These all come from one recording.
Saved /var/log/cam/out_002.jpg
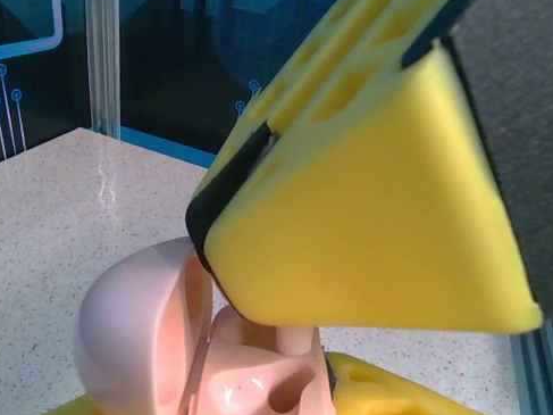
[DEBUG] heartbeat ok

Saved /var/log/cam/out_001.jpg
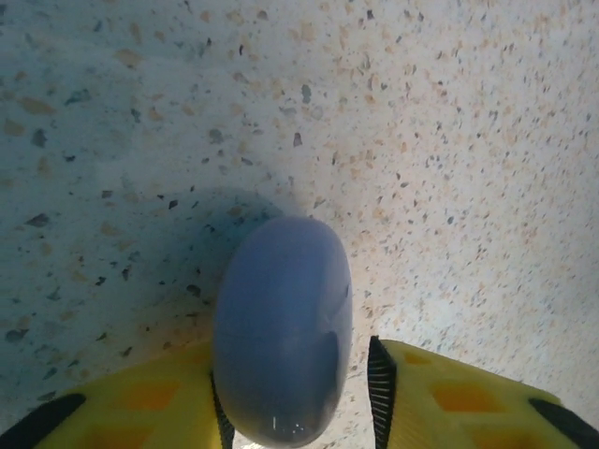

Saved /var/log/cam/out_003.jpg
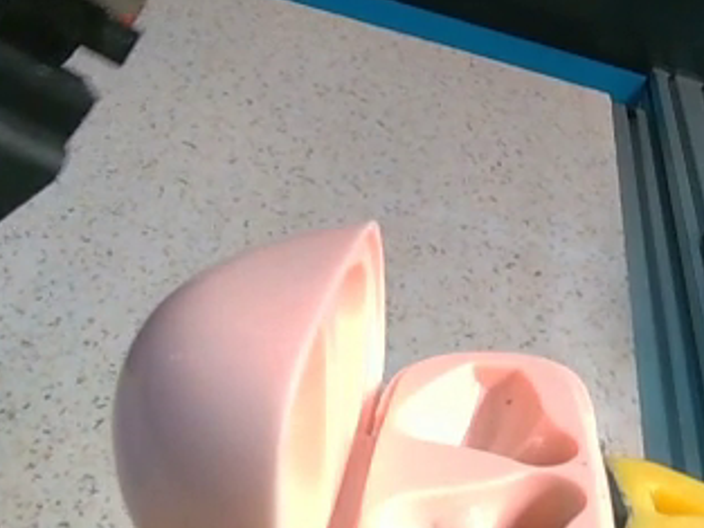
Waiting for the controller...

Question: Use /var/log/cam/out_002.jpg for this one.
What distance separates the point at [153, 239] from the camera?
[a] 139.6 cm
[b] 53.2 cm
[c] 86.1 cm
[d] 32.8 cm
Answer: b

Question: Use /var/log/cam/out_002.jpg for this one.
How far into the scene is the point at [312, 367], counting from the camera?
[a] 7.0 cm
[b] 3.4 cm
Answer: a

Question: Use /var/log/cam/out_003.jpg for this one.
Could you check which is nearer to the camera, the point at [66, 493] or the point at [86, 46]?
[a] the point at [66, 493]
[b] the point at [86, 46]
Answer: b

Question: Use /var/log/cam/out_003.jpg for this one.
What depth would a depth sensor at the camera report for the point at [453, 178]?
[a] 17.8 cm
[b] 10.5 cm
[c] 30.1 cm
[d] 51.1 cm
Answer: d

